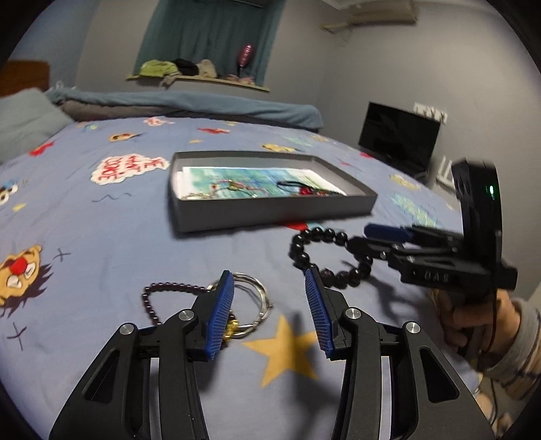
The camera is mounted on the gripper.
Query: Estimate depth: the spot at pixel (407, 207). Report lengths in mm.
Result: Approximately 388mm.
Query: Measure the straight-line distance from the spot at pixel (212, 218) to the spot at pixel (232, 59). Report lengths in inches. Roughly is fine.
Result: I get 119in.
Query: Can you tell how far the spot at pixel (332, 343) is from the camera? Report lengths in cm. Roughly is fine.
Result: Close to 6cm.
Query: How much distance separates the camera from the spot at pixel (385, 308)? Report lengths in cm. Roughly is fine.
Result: Roughly 15cm.
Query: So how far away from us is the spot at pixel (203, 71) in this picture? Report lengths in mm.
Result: It's about 1805mm away.
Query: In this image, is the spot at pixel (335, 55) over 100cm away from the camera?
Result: yes
